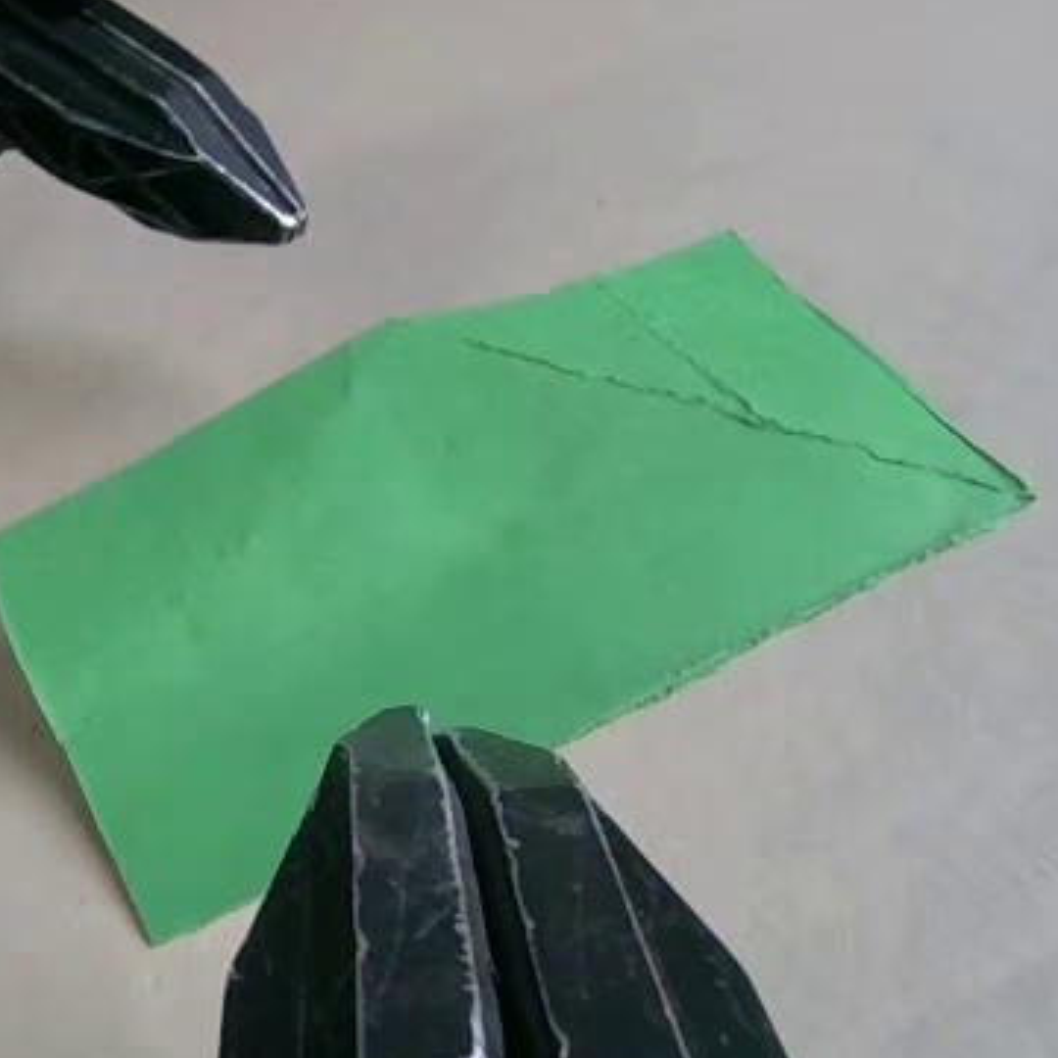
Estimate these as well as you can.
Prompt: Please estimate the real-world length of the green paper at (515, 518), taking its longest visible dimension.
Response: 16 cm

